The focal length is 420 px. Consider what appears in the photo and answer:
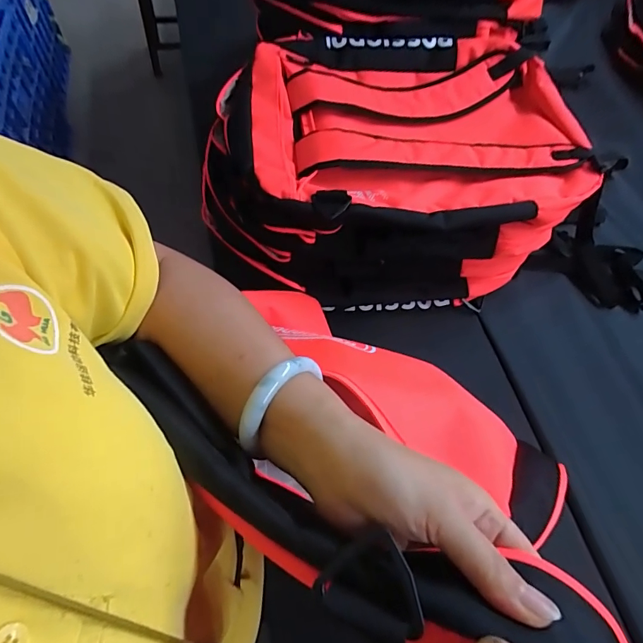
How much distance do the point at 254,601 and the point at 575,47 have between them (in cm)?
146.1

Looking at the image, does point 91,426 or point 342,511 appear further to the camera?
point 342,511

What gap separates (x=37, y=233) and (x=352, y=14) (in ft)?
2.42

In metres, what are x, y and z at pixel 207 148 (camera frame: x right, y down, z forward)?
(-0.183, -0.277, 0.668)

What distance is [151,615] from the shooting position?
0.19 m

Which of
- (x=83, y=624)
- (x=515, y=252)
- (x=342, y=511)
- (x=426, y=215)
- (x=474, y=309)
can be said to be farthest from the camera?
(x=474, y=309)

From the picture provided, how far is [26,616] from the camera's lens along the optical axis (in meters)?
0.15

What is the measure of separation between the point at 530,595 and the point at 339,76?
73.6cm

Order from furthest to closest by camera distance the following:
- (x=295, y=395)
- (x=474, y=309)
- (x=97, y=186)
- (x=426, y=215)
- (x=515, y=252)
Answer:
(x=474, y=309) → (x=515, y=252) → (x=426, y=215) → (x=97, y=186) → (x=295, y=395)

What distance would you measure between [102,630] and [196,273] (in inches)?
9.31

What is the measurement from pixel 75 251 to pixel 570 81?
1221 millimetres

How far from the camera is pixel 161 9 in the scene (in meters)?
2.08

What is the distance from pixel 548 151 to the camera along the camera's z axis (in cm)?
62.1

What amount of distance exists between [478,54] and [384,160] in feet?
1.13

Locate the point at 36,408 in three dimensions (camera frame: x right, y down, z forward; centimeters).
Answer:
(-11.7, 3.6, 17.2)

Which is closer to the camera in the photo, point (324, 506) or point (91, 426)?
point (91, 426)

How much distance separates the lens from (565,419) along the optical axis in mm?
736

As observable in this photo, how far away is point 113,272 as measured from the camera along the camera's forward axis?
265mm

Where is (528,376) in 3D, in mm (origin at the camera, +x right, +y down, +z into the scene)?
(371, 99, 749)

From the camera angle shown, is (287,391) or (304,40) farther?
(304,40)

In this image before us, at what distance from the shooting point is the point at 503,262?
64.0 cm

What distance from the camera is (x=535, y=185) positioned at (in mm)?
585

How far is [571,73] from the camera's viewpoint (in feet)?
3.34
